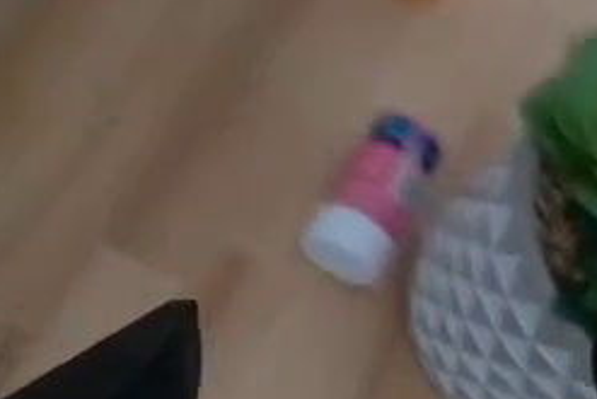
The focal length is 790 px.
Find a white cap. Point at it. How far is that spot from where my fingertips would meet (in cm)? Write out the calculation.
Where the fingertips would meet: at (411, 347), depth ≈ 11.0 cm
White cap: at (346, 243), depth ≈ 34.0 cm
Ahead = object depth - fingertip depth = 34.0 - 11.0 = 23.0 cm
Right of the fingertips ≈ -0.7 cm
Down from the fingertips ≈ -0.5 cm
Total distance = sqrt(ahead^2 + right^2 + down^2) = sqrt(23.0^2 + (-0.7)^2 + (-0.5)^2) = 23.0 cm
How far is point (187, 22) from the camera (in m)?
0.41
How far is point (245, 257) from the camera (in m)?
0.36
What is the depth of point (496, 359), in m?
0.29
